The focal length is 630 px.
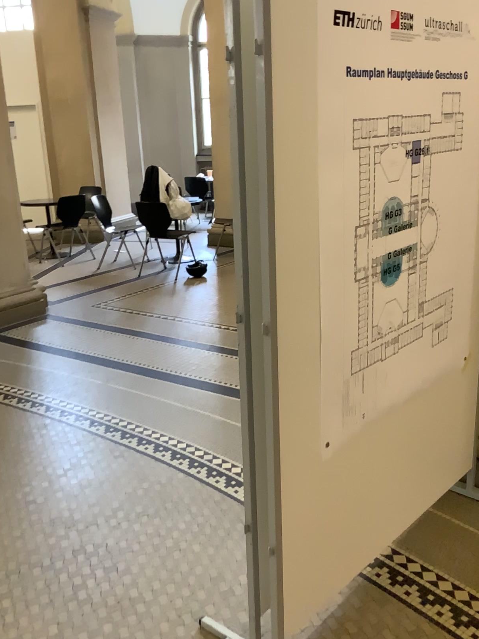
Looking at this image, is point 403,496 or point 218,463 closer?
point 403,496

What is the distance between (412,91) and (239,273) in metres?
0.73

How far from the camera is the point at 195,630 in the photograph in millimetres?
1979

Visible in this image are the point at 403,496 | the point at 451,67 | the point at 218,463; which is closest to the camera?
the point at 451,67

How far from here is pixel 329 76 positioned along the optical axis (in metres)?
1.47

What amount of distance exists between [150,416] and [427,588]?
71.3 inches

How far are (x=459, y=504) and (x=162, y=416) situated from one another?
1621 mm

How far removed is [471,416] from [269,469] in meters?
1.28

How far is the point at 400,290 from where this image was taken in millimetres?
1888

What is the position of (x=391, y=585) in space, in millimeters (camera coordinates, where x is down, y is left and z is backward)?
(891, -510, -2127)

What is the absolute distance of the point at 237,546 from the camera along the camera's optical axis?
2.36 metres

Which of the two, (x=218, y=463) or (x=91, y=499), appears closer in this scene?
(x=91, y=499)

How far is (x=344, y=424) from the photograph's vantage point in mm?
1787

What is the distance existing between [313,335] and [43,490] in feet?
5.70

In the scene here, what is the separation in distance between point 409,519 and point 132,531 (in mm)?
1052

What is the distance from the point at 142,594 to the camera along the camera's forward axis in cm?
215

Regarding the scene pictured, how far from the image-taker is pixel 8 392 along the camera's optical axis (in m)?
3.93

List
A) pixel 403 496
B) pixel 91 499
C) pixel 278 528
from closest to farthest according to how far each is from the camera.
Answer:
pixel 278 528 < pixel 403 496 < pixel 91 499

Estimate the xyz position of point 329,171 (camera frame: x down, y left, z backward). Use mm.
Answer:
(-356, -216, -1525)

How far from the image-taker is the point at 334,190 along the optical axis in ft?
5.10

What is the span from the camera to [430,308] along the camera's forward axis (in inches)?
81.1

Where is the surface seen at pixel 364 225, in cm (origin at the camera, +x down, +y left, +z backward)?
(-25, -33, -168)

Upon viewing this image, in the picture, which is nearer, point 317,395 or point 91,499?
point 317,395
